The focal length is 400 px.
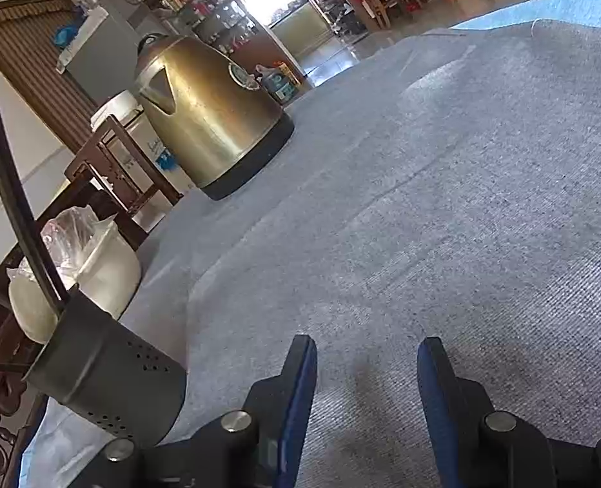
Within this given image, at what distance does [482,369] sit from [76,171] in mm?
1790

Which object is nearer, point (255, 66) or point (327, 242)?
point (327, 242)

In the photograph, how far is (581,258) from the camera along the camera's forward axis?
4.77 inches

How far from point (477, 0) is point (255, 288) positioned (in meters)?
3.270

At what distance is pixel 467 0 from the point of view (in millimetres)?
2653

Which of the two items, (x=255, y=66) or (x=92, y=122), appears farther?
(x=255, y=66)

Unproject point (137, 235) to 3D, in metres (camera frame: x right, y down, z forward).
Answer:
(-0.420, -0.021, 0.956)

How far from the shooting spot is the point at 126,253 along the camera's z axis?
0.508 meters

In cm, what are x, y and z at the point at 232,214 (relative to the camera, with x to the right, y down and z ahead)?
(-7.6, -3.2, 43.5)

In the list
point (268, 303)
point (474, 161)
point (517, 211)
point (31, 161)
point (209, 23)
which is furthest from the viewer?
point (209, 23)

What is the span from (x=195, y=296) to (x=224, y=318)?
78mm

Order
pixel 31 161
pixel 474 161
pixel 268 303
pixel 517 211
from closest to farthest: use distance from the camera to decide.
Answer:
pixel 517 211
pixel 474 161
pixel 268 303
pixel 31 161

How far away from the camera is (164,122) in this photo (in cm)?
45.0

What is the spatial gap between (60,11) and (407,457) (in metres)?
4.109

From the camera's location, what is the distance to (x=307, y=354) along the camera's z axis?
0.112 meters

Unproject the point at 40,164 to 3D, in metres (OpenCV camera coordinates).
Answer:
(-1.574, -0.456, 1.966)

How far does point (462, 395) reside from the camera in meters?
0.081

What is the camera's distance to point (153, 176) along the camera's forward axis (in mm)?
1534

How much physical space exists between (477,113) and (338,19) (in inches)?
177.27

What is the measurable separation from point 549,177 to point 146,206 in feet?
5.380

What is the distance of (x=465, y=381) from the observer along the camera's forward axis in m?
0.086

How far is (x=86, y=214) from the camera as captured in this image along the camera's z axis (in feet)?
1.628

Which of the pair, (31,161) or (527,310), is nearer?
(527,310)
